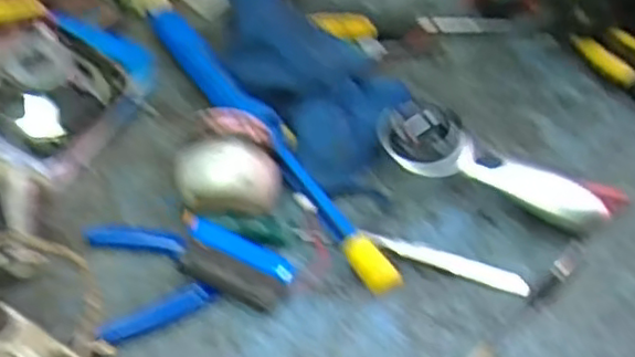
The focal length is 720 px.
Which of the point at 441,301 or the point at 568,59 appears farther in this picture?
the point at 568,59

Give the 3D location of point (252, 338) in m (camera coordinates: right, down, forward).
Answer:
(-0.040, 0.097, 0.430)

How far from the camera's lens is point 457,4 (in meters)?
0.673

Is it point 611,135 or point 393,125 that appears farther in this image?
point 611,135

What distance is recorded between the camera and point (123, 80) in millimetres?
505

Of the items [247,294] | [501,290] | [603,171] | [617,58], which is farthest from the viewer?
[617,58]

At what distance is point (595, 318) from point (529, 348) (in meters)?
0.056

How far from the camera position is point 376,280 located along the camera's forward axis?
1.448 ft

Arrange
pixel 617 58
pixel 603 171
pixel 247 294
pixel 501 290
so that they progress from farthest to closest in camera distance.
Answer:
pixel 617 58
pixel 603 171
pixel 501 290
pixel 247 294

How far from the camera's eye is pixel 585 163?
567 millimetres

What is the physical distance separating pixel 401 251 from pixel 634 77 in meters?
0.276

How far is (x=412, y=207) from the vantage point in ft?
1.676

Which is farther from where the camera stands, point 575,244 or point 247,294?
point 575,244

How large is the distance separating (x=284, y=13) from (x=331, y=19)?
47 millimetres

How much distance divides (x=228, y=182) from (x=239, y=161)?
0.015 meters

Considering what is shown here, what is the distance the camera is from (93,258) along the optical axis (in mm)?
449

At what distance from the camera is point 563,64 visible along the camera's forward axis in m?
0.645

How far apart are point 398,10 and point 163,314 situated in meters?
0.359

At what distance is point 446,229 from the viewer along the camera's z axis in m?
0.503

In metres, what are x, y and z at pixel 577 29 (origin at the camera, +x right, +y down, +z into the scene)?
(0.212, -0.122, 0.633)

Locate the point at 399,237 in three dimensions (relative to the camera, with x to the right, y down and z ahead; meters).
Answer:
(0.054, 0.040, 0.494)

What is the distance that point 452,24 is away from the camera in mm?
642

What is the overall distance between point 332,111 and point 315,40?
0.056 meters
